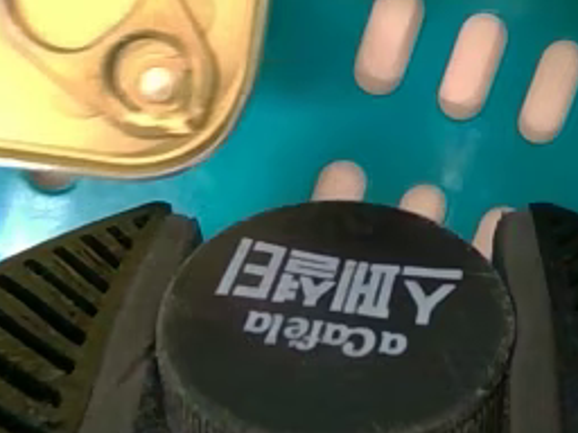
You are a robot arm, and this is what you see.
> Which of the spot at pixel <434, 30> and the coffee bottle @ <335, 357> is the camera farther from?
The spot at pixel <434, 30>
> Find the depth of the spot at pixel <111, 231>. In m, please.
0.12 m
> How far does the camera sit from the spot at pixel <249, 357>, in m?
0.10 m
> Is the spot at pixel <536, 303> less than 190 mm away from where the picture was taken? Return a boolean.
True
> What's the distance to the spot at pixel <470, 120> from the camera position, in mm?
179 mm
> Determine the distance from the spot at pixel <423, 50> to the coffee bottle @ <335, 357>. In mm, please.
95 mm
